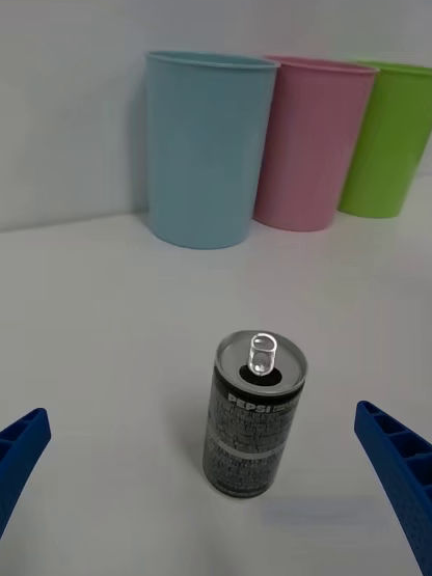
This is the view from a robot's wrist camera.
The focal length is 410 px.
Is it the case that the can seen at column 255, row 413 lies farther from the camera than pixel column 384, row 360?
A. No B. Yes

A.

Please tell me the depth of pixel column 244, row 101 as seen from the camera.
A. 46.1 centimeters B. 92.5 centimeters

A.

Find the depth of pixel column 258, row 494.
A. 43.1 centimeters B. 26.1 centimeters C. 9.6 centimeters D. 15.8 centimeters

B.

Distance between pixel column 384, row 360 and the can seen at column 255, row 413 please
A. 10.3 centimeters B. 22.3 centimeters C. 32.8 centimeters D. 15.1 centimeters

B.

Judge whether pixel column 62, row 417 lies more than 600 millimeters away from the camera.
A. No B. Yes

A.

